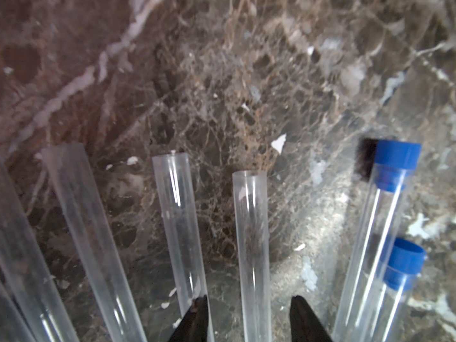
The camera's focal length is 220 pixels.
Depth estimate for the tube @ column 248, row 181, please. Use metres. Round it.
0.10 metres

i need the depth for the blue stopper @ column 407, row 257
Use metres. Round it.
0.09 metres

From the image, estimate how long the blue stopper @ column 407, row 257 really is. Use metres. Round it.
0.02 metres

